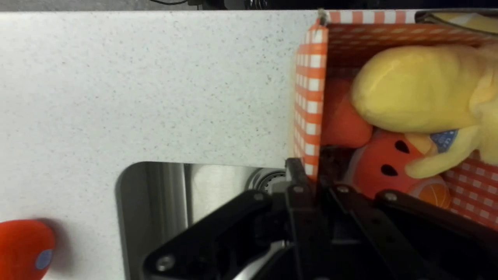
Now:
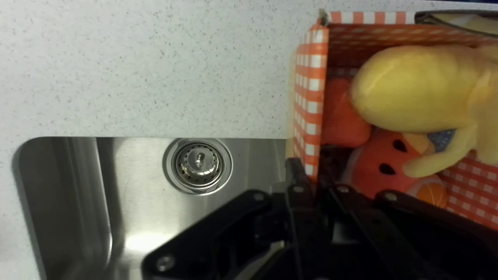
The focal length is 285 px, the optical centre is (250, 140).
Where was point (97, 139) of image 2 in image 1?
[184, 165]
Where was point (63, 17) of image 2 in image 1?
[176, 46]
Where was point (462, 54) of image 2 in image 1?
moved
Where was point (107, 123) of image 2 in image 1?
[206, 150]
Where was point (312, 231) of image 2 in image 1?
on the gripper
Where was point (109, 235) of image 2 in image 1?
hidden
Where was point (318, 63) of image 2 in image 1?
moved
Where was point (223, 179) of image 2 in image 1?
hidden
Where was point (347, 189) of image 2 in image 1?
on the gripper
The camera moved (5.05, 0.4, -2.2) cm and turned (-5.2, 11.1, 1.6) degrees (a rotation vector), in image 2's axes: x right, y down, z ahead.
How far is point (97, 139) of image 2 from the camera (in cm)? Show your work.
In image 1: (184, 165)
Lens distortion: small
Without the rotation = (184, 165) rotated by (5.2, -11.1, -1.6) degrees = (123, 143)
Disparity in x = 123 − 97 = 26 px
Pixels from centre = 123 − 250 = -127 px
Depth = (focal length × move right − pixels from centre × move ahead) / disparity = (285 × 5.05 − (-127) × (-2.2)) / 26 = (1439.25 − 279.4) / 26 = 1159.85 / 26 = 44.6 cm
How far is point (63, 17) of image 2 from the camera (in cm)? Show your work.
In image 1: (176, 46)
Lens distortion: small
Without the rotation = (176, 46) rotated by (5.2, -11.1, -1.6) degrees = (106, 11)
Disparity in x = 106 − 63 = 43 px
Pixels from centre = 106 − 250 = -144 px
Depth = (focal length × move right − pixels from centre × move ahead) / disparity = (285 × 5.05 − (-144) × (-2.2)) / 43 = (1439.25 − 316.8) / 43 = 1122.45 / 43 = 26.1 cm
